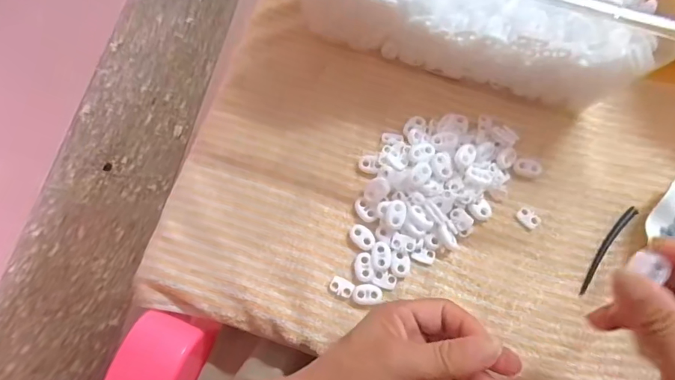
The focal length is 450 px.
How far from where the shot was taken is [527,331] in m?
0.338

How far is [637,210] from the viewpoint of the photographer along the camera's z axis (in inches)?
14.52

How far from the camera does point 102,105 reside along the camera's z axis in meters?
0.961

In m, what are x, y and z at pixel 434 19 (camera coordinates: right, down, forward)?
(0.073, -0.128, 0.337)

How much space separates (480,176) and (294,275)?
0.549ft

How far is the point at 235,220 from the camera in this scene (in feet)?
1.195

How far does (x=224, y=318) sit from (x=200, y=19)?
0.878m

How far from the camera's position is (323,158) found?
1.260ft

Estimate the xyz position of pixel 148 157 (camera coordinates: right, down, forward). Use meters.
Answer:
(-0.388, -0.067, 0.921)

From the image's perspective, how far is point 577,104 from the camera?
1.231ft

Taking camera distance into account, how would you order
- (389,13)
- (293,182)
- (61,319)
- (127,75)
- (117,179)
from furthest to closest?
(127,75), (117,179), (61,319), (293,182), (389,13)

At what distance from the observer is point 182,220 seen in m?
0.361

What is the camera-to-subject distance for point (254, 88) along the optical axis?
399 millimetres

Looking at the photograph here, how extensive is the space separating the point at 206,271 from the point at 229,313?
3.7 cm

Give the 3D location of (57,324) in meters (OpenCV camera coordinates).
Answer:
(-0.498, 0.240, 0.800)

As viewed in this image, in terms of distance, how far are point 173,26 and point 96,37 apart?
0.164 metres

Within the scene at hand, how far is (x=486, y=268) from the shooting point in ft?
1.168

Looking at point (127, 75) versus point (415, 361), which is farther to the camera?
point (127, 75)

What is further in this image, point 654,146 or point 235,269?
point 654,146

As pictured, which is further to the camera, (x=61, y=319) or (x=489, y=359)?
(x=61, y=319)

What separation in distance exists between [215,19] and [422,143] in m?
0.838

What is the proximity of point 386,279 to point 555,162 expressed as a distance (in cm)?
18.4

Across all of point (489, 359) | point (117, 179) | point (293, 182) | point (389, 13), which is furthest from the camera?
point (117, 179)
